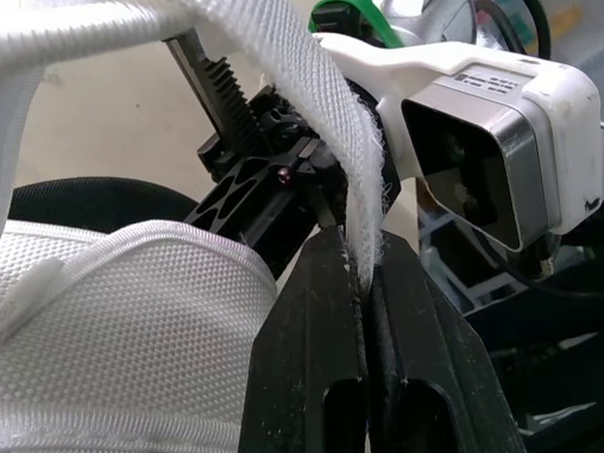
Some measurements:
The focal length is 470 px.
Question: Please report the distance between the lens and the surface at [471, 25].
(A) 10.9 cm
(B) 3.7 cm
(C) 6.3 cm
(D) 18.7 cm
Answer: (D)

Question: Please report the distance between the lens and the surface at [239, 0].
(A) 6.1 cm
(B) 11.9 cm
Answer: (A)

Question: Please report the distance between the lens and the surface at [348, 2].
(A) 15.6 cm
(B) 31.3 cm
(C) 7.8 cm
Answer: (A)

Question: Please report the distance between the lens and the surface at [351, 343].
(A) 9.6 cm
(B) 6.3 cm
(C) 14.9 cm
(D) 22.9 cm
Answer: (B)

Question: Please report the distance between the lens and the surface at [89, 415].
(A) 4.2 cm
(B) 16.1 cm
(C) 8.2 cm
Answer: (C)

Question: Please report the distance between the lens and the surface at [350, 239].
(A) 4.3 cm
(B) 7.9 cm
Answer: (B)

